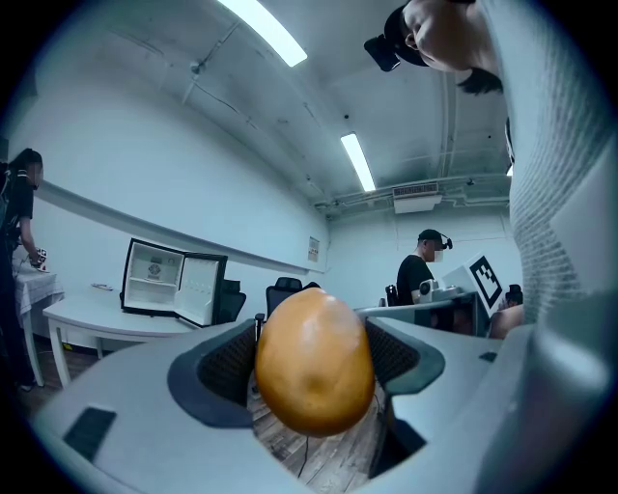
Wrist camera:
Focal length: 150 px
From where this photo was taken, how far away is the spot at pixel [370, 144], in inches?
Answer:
84.2 inches or so.
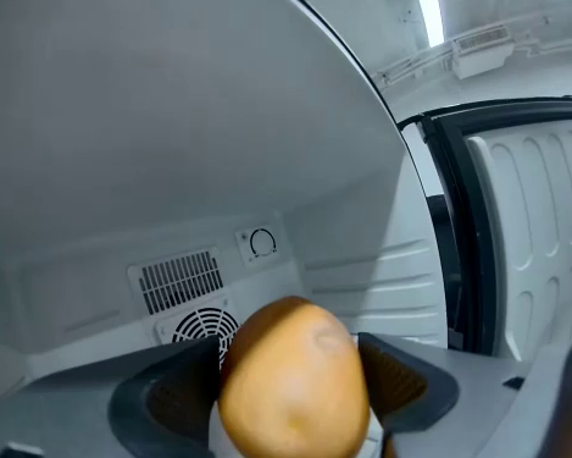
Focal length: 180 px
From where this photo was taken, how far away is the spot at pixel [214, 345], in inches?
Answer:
3.7 inches or so.
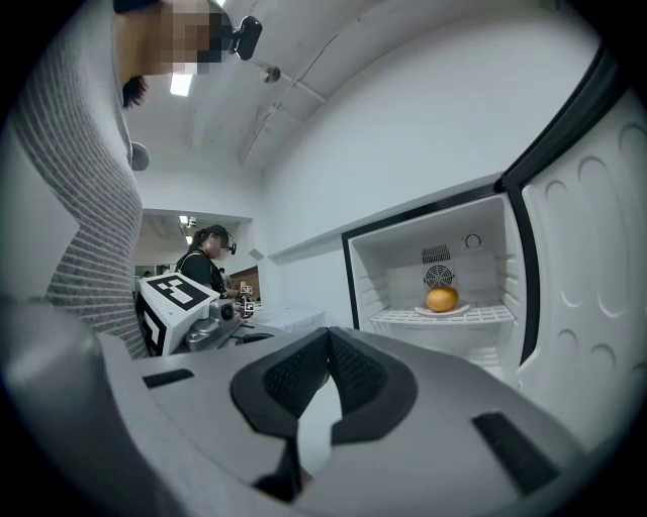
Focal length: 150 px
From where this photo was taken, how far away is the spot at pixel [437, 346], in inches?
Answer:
16.0 inches or so.
